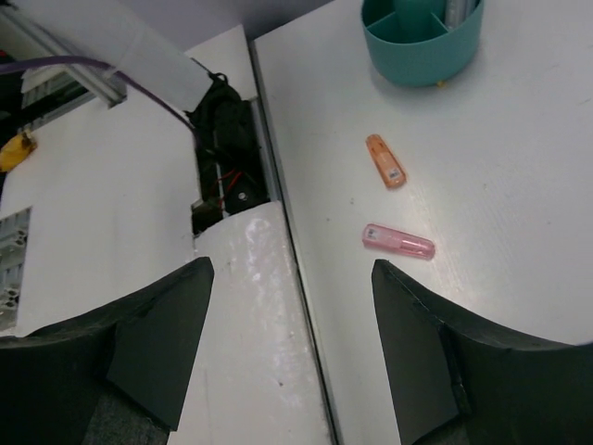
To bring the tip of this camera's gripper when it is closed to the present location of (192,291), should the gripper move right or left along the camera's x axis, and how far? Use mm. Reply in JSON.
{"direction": "left", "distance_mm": 33}

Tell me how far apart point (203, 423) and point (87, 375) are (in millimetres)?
442

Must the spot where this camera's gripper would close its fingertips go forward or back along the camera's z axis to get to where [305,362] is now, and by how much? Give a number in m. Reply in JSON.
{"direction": "forward", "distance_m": 0.270}

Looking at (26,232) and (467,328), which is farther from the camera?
(26,232)

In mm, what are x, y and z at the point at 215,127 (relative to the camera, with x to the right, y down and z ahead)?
(-113, -117, 461)

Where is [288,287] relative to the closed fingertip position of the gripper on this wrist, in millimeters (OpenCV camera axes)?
(-14, 67, 312)

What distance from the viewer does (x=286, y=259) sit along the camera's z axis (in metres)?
0.477

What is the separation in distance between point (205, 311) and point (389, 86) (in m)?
0.479

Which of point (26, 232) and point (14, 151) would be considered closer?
point (26, 232)

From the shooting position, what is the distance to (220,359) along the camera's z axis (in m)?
0.459

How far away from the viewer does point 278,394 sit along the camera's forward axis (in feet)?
1.365

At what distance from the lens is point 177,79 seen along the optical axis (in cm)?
40.0

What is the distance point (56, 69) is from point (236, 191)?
2.368 ft

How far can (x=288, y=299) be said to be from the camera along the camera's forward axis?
0.455 m

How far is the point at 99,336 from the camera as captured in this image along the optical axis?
0.071 metres

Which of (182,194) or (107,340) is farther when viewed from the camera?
(182,194)

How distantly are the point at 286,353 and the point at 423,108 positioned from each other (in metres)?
0.369

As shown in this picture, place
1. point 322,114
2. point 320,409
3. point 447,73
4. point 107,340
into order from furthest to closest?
point 322,114 → point 447,73 → point 320,409 → point 107,340

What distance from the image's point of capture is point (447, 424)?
71 mm

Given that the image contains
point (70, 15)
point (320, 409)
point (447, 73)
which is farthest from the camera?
point (447, 73)

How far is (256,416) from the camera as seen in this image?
41.6cm

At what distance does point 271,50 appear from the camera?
64.8cm

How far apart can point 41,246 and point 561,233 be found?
2.657 ft

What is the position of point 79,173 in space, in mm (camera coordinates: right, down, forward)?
(-440, -90, 704)

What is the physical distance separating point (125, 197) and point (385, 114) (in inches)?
18.08

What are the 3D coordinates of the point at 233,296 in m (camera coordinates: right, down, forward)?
(-0.094, 0.102, 0.484)

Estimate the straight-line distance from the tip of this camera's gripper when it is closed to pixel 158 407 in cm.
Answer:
6.9
